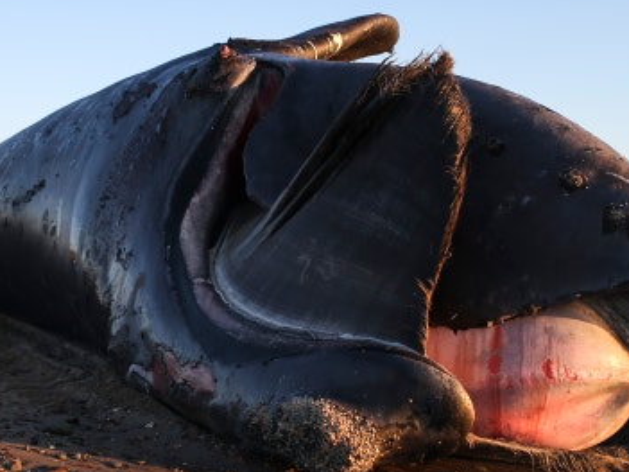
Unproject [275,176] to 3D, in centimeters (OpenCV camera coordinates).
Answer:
(-13, -20, 371)

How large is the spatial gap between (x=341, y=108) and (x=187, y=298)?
2.63 ft

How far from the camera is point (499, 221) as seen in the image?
134 inches

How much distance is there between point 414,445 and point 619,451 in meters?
1.02

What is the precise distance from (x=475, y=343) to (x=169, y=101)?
1697 mm

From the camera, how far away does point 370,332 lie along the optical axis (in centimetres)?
316

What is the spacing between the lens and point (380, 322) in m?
3.18

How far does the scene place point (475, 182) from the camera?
346cm

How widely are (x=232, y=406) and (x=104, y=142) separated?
1.82 m

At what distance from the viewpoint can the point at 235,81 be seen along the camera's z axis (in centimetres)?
416

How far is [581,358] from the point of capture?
3338mm

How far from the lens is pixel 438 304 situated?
133 inches

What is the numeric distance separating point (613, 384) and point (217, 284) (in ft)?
4.15

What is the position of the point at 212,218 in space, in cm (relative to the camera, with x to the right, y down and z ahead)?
(-35, -6, 389)

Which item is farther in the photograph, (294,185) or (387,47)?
(387,47)

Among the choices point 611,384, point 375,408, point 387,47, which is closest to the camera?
point 375,408

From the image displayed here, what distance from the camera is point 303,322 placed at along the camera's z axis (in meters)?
3.29

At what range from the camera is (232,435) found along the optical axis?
3227 millimetres

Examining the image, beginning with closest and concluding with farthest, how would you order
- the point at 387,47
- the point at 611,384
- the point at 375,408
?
the point at 375,408 < the point at 611,384 < the point at 387,47

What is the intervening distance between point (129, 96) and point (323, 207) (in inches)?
64.0

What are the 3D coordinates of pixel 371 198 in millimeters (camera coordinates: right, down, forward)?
(174, -115, 3437)

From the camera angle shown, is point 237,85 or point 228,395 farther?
point 237,85
